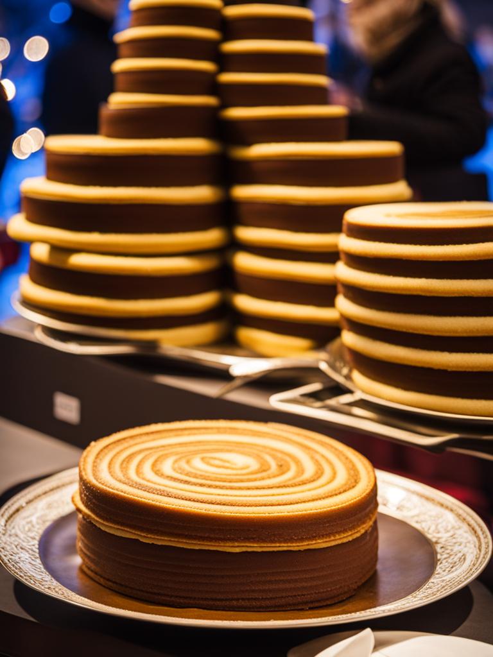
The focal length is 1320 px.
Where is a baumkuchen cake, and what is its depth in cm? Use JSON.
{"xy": [291, 178], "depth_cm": 120.6}
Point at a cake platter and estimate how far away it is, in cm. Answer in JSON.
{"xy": [155, 349], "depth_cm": 121.7}
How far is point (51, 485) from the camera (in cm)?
96.6
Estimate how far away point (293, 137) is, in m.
1.239
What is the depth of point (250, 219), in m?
1.246
